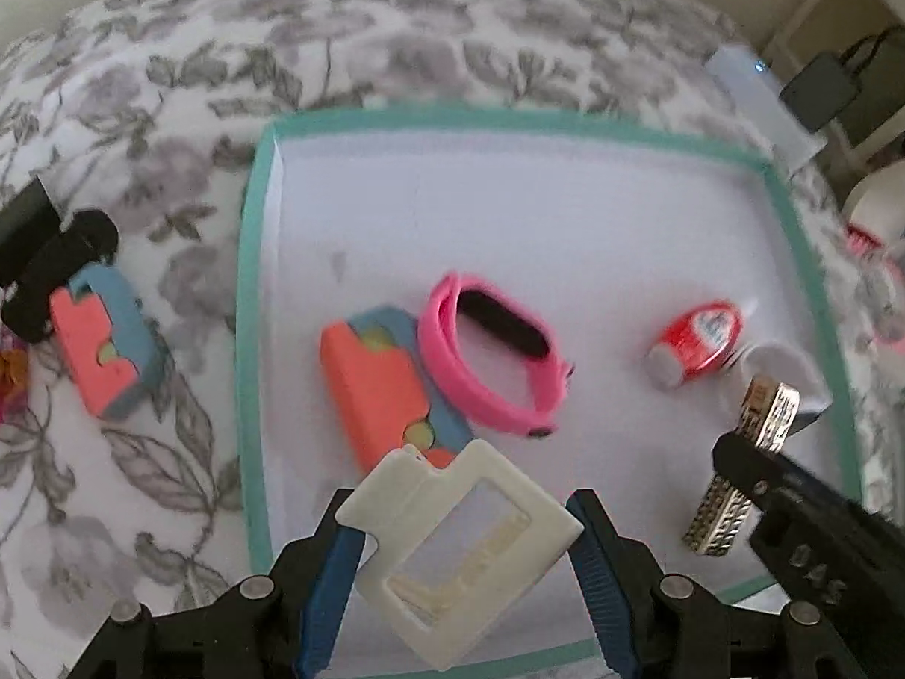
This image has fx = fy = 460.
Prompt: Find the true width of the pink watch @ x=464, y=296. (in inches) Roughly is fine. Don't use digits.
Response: two inches

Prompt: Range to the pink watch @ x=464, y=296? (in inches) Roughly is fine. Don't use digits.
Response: seven inches

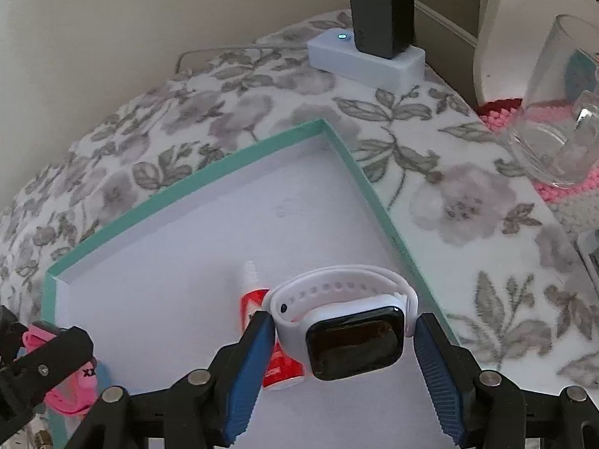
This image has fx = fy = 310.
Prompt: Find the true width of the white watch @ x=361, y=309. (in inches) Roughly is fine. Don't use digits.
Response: two inches

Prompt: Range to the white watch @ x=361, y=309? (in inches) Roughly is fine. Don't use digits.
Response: four inches

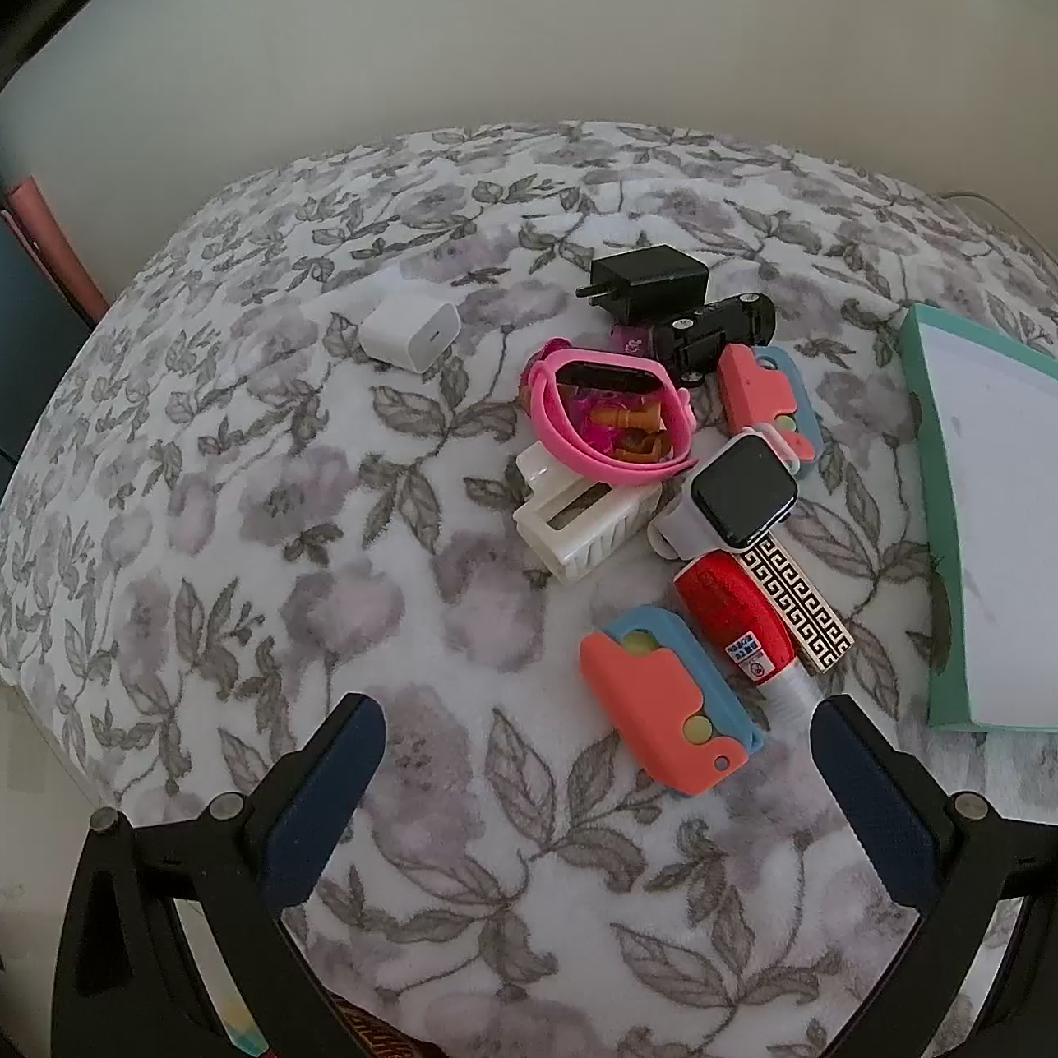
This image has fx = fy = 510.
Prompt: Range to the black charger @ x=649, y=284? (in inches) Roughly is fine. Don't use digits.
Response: nine inches

